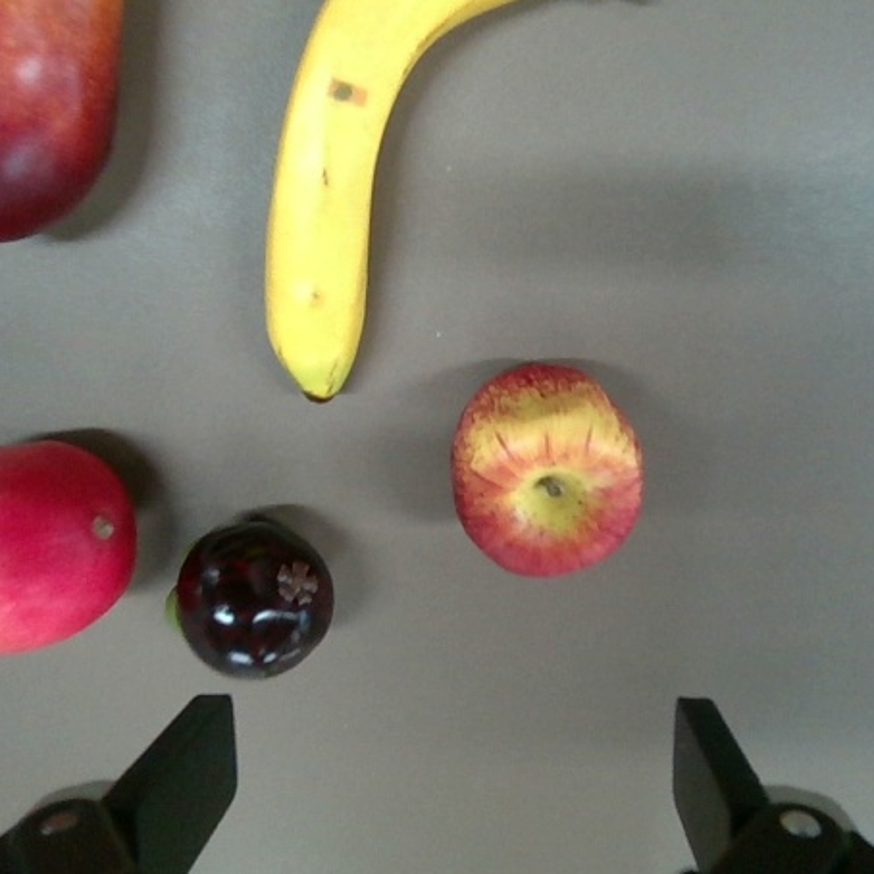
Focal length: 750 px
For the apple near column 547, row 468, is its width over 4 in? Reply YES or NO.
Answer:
NO
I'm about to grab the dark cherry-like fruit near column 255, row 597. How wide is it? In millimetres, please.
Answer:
Approximately 58 mm.
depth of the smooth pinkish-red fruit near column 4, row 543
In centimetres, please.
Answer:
About 24.4 cm.
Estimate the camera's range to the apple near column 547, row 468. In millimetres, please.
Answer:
Looks like 248 mm.
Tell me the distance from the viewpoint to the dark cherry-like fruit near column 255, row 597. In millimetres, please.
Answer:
The camera is 274 mm from the dark cherry-like fruit near column 255, row 597.
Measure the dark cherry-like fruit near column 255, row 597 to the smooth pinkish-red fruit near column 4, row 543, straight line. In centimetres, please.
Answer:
Somewhere around 8.2 cm.
